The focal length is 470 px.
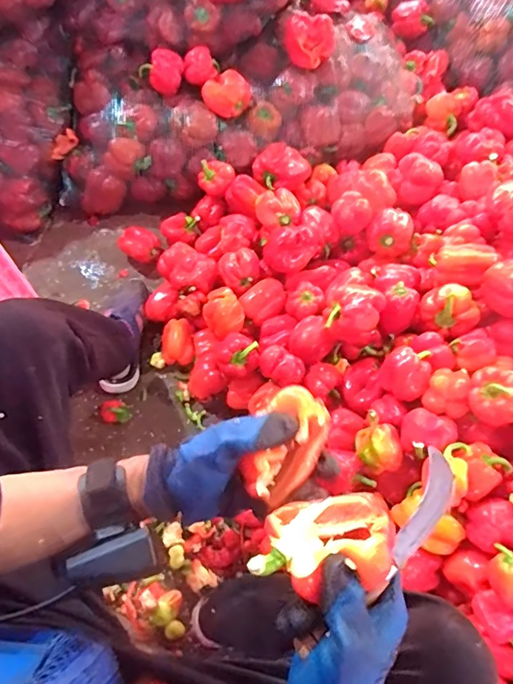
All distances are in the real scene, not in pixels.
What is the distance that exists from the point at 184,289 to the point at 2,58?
63.5 centimetres

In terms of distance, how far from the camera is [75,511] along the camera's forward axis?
0.370 meters

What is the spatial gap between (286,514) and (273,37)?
3.611ft

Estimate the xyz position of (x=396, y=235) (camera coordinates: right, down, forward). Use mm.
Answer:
(274, -207, 913)

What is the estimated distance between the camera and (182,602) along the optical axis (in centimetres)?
73.2

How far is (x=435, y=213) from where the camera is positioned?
938 mm

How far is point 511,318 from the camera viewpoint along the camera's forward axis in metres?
0.759

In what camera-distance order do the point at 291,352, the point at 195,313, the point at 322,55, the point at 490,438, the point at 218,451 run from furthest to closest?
the point at 322,55, the point at 195,313, the point at 291,352, the point at 490,438, the point at 218,451

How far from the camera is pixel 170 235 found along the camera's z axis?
1.013m

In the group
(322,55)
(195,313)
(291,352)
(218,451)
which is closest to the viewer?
(218,451)

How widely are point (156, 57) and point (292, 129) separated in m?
0.318

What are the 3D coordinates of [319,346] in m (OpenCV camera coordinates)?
(0.106, 0.008, 0.792)

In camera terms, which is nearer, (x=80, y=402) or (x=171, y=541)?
(x=171, y=541)

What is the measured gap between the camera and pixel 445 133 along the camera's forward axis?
1103mm

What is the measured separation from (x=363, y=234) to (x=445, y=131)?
1.333 feet

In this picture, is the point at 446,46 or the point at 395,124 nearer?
the point at 395,124

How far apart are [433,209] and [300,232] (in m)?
0.301

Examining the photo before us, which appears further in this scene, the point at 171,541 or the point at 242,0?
the point at 242,0

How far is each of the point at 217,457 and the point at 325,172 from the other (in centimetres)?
86.9

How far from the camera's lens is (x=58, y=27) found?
102.1cm

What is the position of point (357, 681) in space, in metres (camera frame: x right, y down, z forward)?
(0.066, 0.223, 0.306)

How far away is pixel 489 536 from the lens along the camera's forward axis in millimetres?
614

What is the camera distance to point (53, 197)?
104.6cm
